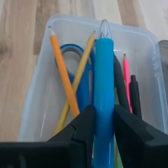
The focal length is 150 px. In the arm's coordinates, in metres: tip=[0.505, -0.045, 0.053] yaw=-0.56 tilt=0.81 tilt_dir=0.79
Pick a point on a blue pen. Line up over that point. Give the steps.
Blue pen: pixel (103, 88)
Where the gripper would land: (103, 110)
Error right in the picture: about -0.004 m
Error up in the picture: about 0.010 m
Picture right, in the arm's axes = (cos(yaw), sin(yaw)) = (cos(-0.56), sin(-0.56)) = (0.847, -0.531)
Picture up, in the arm's axes = (-sin(yaw), cos(yaw)) = (0.531, 0.847)
Move = error right * picture right + error up * picture up = -0.004 * (0.847, -0.531) + 0.010 * (0.531, 0.847) = (0.002, 0.011) m
New position = tip + move = (0.505, -0.045) + (0.002, 0.011) = (0.507, -0.034) m
Distance to move = sqrt(0.002^2 + 0.011^2) = 0.011 m
Lined up to begin with (within 0.02 m)? 0.011 < 0.02, so yes
